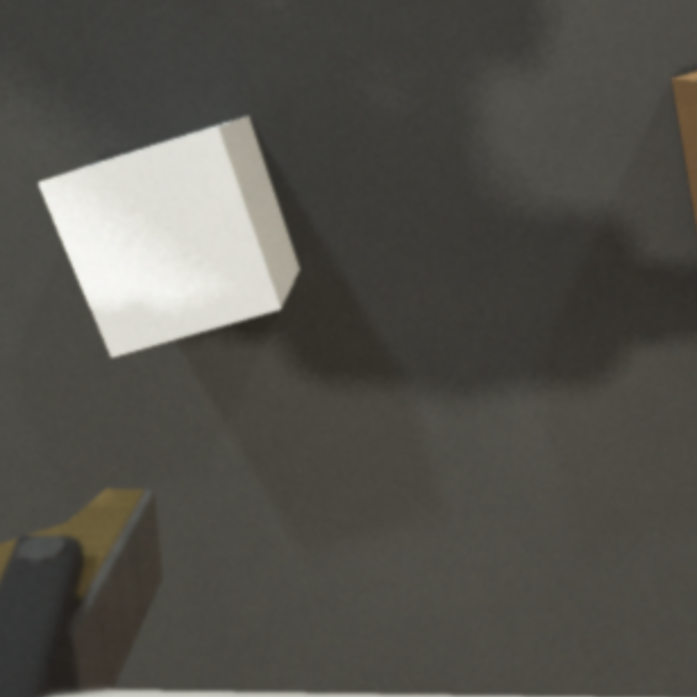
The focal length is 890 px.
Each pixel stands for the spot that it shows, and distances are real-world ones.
| line length the spot at [536, 482] to the spot at [318, 64] | 11.3 cm |
| camera depth of the spot at [332, 166] | 20.3 cm |
| the spot at [609, 598] or the spot at [318, 64] farther away | The spot at [609, 598] |
| the spot at [466, 189] observed depth | 20.3 cm |
| the spot at [627, 148] observed depth | 19.9 cm |
| distance from camera to the spot at [614, 110] | 19.6 cm |
| the spot at [536, 482] distance from viewpoint | 22.4 cm |
